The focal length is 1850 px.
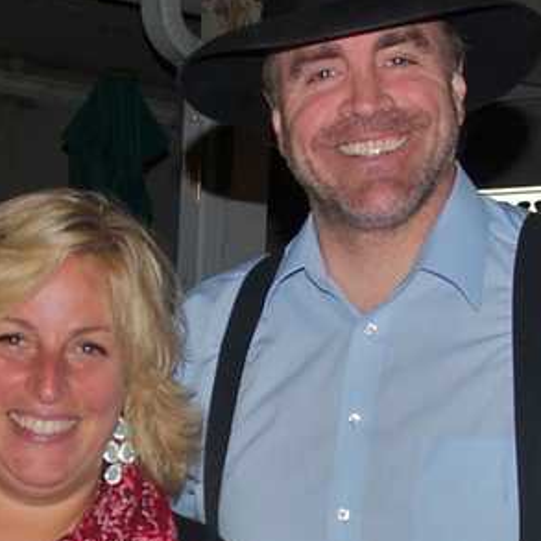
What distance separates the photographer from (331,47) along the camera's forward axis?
9.00 feet

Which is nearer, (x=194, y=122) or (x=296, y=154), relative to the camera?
(x=296, y=154)

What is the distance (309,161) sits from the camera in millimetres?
2697

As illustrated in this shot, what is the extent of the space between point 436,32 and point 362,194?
0.31 metres

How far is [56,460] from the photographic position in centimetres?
260

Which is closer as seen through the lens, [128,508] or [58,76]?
[128,508]

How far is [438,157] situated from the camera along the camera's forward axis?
2.67 metres

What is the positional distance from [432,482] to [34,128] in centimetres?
981

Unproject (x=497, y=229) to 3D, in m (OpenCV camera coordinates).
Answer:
(0.32, -0.06, 2.65)

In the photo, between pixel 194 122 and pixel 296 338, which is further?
pixel 194 122

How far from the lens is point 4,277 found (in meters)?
2.63

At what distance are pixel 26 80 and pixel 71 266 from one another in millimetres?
9199

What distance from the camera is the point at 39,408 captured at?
8.47 feet

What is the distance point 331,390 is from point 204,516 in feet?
0.97

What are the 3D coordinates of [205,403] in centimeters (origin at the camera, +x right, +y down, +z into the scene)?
(-10, 20, 281)

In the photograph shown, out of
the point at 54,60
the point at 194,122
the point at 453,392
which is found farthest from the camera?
the point at 54,60

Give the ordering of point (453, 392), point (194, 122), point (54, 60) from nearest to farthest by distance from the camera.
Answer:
point (453, 392) → point (194, 122) → point (54, 60)

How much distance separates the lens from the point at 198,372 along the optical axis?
286cm

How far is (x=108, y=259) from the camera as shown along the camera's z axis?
106 inches

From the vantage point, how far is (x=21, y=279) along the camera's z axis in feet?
8.62

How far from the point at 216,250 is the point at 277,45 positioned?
5.09 m

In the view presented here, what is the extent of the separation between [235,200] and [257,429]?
5145 millimetres

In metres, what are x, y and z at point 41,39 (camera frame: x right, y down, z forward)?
(-1.34, -1.35, 10.89)
